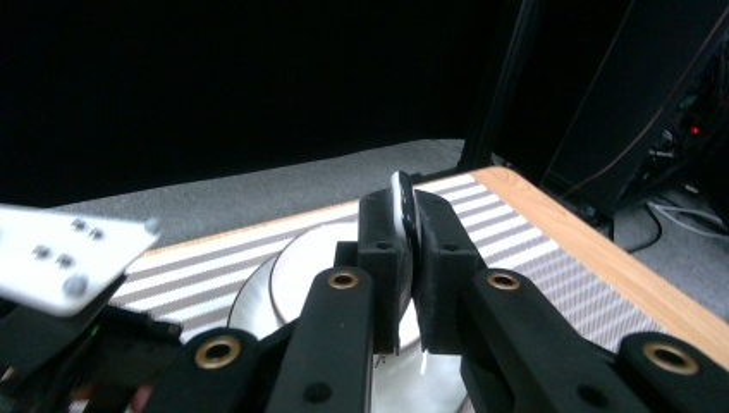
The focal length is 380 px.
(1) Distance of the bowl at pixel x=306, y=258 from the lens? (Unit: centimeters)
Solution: 27.0 centimeters
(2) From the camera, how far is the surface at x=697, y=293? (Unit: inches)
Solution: 49.5 inches
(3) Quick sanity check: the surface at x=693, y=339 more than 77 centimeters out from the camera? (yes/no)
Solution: no
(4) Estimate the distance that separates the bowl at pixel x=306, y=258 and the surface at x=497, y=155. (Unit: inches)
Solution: 55.5 inches
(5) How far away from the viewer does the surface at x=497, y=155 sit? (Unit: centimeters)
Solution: 152.9 centimeters
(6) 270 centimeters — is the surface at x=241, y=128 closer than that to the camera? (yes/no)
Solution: yes
